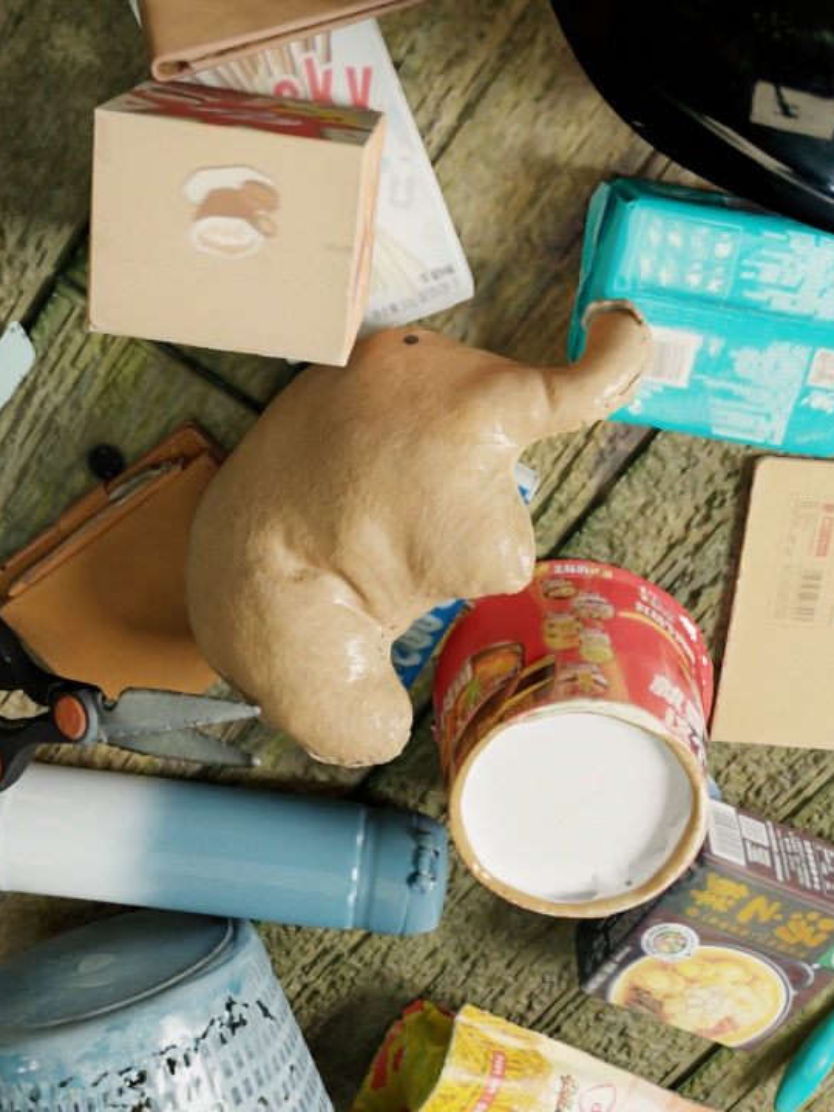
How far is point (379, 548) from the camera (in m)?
0.525
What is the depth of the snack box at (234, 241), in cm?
51.8
